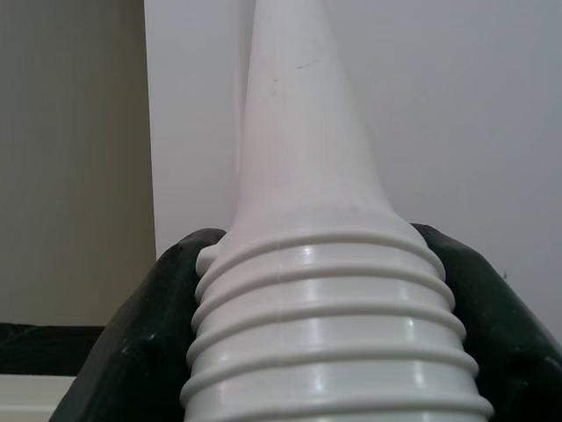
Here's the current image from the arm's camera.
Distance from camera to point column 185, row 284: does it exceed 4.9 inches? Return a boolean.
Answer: False
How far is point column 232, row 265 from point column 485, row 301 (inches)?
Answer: 1.8
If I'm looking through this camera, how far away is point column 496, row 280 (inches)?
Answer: 2.6
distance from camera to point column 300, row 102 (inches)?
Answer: 3.0
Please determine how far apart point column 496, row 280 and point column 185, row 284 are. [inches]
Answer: 2.3
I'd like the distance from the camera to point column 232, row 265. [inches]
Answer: 2.4
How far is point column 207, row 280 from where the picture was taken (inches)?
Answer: 2.5
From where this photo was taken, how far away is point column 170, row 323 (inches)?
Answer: 2.4
